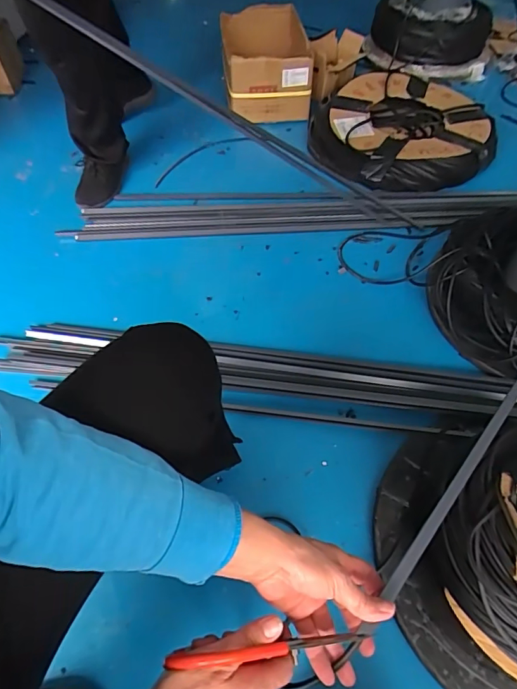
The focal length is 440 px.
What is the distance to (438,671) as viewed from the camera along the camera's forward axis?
0.624 meters

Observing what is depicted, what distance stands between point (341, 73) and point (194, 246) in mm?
813

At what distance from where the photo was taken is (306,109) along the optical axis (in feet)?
4.769

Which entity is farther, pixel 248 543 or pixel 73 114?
pixel 73 114

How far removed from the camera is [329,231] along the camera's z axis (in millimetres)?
1153

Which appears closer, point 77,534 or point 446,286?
point 77,534

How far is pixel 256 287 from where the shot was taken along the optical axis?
1.044 meters

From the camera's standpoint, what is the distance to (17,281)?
107.2cm

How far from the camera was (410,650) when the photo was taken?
64.4 cm

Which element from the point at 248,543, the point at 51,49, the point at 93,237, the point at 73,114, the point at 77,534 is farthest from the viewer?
the point at 93,237

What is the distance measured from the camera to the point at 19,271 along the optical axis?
1.087 meters

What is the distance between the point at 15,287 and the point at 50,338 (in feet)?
0.735

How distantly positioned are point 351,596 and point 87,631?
1.598 feet

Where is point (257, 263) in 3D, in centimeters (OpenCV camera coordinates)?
(-0.2, -19.8, 107.8)

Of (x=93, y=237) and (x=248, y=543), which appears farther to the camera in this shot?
(x=93, y=237)

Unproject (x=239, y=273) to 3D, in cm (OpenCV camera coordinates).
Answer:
(-4.5, -17.2, 106.0)

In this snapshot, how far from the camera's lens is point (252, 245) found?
3.699ft

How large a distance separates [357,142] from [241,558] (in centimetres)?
122.8

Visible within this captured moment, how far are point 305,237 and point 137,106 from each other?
67.0 cm

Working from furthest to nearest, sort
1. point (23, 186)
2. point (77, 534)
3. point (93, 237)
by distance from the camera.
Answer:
point (23, 186)
point (93, 237)
point (77, 534)

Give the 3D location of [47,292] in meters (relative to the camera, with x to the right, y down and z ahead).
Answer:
(-0.496, -0.122, 1.030)

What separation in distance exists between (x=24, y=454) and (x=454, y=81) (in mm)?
1799

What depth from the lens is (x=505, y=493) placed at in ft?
1.943
